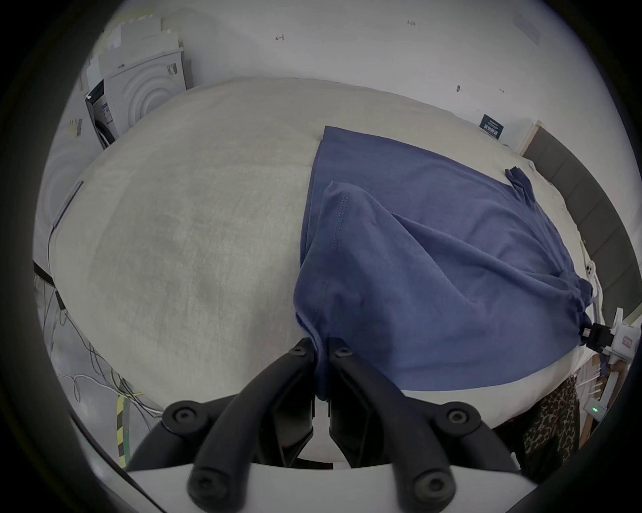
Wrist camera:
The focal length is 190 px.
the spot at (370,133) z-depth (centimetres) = 26.5
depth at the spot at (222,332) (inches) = 4.2
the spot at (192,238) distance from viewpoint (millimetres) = 140
